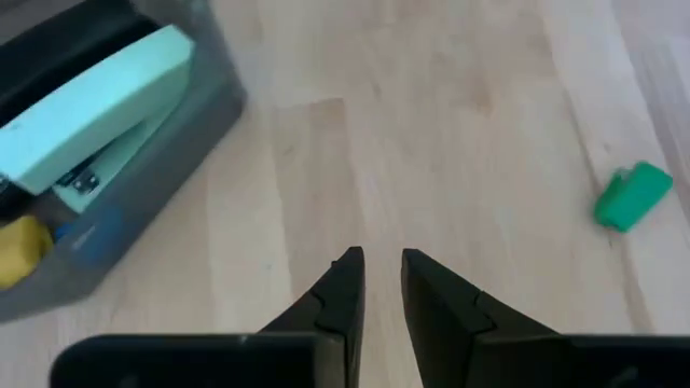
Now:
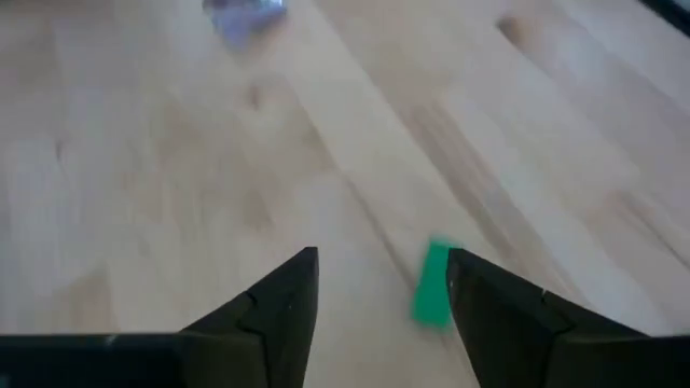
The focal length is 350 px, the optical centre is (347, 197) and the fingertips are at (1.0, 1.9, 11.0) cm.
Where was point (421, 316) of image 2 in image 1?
[598, 221]
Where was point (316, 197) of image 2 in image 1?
[534, 98]
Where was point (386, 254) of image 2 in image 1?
[583, 165]
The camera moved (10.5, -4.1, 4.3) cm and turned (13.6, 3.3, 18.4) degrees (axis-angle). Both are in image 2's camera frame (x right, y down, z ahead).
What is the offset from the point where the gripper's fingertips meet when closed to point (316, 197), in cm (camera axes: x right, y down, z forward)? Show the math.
Match in image 1: (534, 98)
Lens distortion: small
Corrected for the turn = (534, 98) rotated by (-13.6, -3.3, -18.4) degrees = (475, 138)
Shift in x = 475 - 316 = 159 px
Pixels from centre = 475 - 347 = 128 px
Depth = (focal length * move right - pixels from centre * move ahead) / shift = (350 * 10.5 - 128 * 4.3) / 159 = (3675 - 550.4) / 159 = 3124.6 / 159 = 19.7 cm
Right of the camera = (x - centre x) * depth / focal length = (316 - 347) * 19.7 / 350 = -1.7 cm
Down from the camera = (y - centre y) * depth / focal length = (197 - 197) * 19.7 / 350 = 0.0 cm
From the fingertips = (right, down, depth) - fingertips = (-1.7, 0.0, 19.7) - (1.0, 1.9, 11.0) = (-2.7, -1.9, 8.7) cm
Between the fingers? no
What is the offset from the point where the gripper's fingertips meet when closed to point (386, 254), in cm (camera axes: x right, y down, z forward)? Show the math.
Match in image 1: (583, 165)
Lens distortion: small
Corrected for the turn = (583, 165) rotated by (-13.6, -3.3, -18.4) degrees = (543, 180)
Shift in x = 543 - 386 = 157 px
Pixels from centre = 543 - 347 = 196 px
Depth = (focal length * move right - pixels from centre * move ahead) / shift = (350 * 10.5 - 196 * 4.3) / 157 = (3675 - 842.8) / 157 = 2832.2 / 157 = 18.0 cm
Right of the camera = (x - centre x) * depth / focal length = (386 - 347) * 18.0 / 350 = 2.0 cm
Down from the camera = (y - centre y) * depth / focal length = (254 - 197) * 18.0 / 350 = 2.9 cm
From the fingertips = (right, down, depth) - fingertips = (2.0, 2.9, 18.0) - (1.0, 1.9, 11.0) = (1.0, 1.0, 7.0) cm
Between the fingers? no
